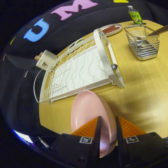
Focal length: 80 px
The distance separating the rack seen at (79, 70) and the basket seen at (143, 43) is roughly 26.4 centimetres.
Of the rack seen at (79, 70) and the counter seen at (156, 93), the one nearer the lens is the counter.
Looking at point (133, 57) and point (83, 64), the one further back is point (83, 64).
From the viewpoint of this photo, the basket seen at (143, 43) is 14.6 centimetres away.
